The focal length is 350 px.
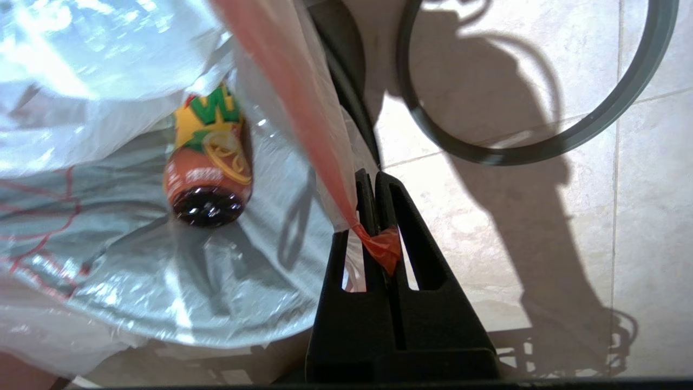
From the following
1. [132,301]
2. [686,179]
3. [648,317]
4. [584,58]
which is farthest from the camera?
[648,317]

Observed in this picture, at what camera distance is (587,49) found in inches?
13.76

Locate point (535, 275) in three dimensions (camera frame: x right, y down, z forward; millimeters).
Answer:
(289, 119, 527)

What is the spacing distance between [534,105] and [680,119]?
0.512ft

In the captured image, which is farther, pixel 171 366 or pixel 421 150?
pixel 171 366

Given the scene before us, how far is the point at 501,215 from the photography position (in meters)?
0.476

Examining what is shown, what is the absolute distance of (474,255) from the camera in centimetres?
52.1

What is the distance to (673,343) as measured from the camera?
0.570m

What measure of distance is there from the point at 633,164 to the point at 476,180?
0.182 metres

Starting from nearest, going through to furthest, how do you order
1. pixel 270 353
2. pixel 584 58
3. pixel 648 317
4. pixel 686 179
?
pixel 584 58 < pixel 686 179 < pixel 648 317 < pixel 270 353

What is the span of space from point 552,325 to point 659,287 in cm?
16.1

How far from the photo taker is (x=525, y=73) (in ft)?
1.217

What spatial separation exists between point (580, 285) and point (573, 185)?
190 millimetres

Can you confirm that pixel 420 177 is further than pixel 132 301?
Yes

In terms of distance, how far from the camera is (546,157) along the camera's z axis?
0.418 m

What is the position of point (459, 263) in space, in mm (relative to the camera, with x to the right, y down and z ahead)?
(173, 101, 533)

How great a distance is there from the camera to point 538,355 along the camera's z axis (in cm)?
62.9

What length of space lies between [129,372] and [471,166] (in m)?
0.949

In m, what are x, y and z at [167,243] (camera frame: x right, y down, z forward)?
(-0.123, 0.032, 0.239)

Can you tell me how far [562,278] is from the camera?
20.64 inches

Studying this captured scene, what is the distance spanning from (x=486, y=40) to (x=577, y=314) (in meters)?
0.471

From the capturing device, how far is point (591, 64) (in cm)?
35.7

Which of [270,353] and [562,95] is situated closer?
[562,95]
